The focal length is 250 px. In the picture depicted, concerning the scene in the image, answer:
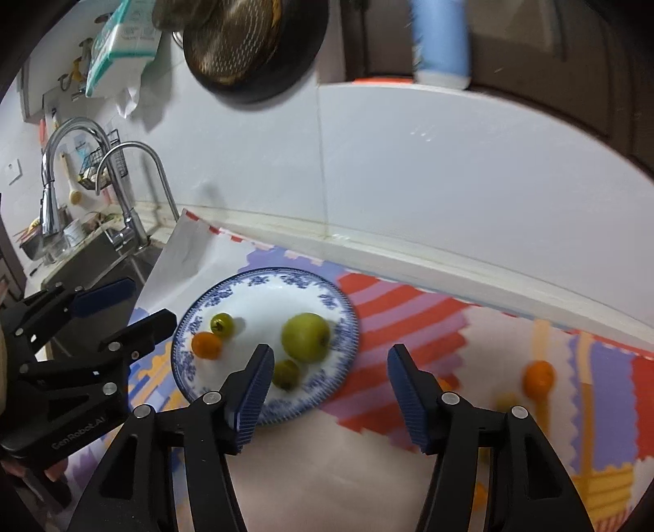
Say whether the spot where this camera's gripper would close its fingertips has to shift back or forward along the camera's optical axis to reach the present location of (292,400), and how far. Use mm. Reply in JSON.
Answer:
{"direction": "forward", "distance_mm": 78}

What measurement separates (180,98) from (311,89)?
0.874 feet

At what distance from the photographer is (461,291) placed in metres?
0.28

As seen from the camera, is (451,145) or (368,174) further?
(368,174)

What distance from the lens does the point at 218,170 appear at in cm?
36.0

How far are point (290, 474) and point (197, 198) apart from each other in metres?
0.48

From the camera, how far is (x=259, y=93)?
0.753 feet

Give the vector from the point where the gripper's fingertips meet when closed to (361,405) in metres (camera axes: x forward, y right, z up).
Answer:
(0.081, 0.027, -0.077)

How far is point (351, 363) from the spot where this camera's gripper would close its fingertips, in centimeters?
11.4

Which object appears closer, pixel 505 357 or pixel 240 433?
pixel 240 433

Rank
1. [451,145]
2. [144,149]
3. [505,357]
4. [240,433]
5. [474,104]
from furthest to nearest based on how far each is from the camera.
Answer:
[144,149]
[505,357]
[451,145]
[474,104]
[240,433]

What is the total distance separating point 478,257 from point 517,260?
0.05m

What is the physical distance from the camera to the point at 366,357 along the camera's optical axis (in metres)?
0.25

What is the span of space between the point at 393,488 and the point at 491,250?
0.863ft

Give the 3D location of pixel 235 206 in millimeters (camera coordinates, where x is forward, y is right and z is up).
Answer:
(399, -165, 129)

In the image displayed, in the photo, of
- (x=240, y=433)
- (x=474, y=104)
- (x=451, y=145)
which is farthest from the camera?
(x=451, y=145)

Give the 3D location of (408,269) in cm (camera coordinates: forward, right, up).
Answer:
(30.2, 9.7, 1.6)

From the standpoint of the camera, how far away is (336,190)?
298mm

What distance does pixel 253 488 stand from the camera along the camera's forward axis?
15.1cm

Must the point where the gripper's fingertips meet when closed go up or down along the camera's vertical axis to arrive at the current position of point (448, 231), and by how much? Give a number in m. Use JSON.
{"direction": "up", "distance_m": 0.094}

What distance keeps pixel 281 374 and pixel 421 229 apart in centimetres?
21.9

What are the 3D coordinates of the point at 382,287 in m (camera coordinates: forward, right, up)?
(0.314, 0.066, -0.007)

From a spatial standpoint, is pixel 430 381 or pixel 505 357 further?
pixel 505 357

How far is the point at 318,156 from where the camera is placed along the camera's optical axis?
10.85 inches

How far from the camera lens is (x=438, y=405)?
0.07 meters

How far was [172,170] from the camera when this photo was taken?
1.355 ft

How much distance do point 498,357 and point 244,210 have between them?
1.390 feet
